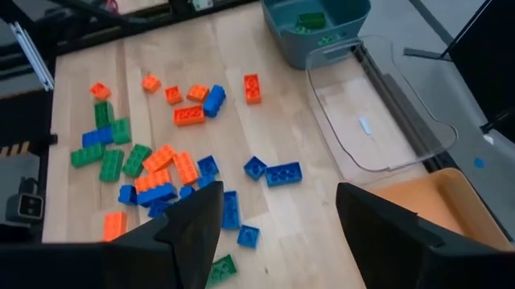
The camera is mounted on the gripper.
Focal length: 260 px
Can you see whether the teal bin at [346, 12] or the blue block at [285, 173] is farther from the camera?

teal bin

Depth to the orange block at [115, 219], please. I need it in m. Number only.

0.466

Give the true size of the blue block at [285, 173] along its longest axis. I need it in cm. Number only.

6.5

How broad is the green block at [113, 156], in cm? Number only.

3.7

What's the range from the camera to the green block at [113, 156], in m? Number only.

0.521

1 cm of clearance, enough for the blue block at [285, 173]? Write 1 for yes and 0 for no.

0

